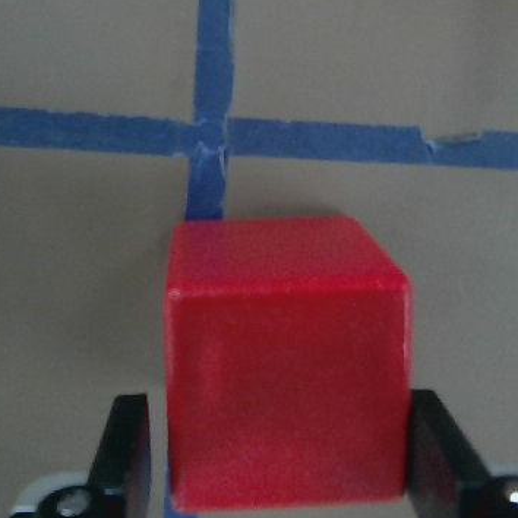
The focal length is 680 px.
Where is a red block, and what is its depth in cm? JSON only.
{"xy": [288, 312], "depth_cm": 13.3}
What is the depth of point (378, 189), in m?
0.179
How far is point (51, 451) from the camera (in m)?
0.191
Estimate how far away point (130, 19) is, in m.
0.168
